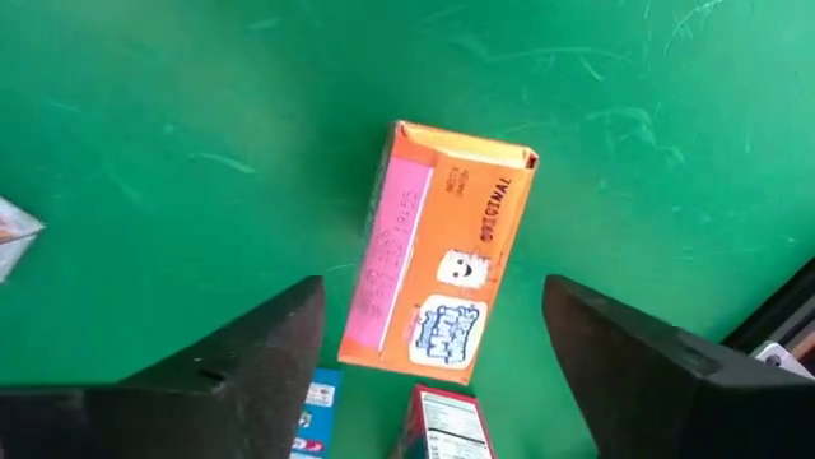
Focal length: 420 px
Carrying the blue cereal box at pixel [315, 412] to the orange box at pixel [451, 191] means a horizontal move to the right in the frame.
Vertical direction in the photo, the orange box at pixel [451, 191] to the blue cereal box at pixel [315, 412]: down.
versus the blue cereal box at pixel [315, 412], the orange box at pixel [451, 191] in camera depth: closer
